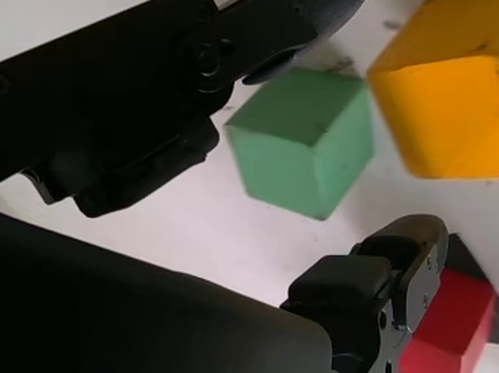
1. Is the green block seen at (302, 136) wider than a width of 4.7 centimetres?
yes
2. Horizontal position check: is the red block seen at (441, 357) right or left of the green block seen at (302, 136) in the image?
right
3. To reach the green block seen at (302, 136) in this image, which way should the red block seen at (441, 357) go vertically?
up
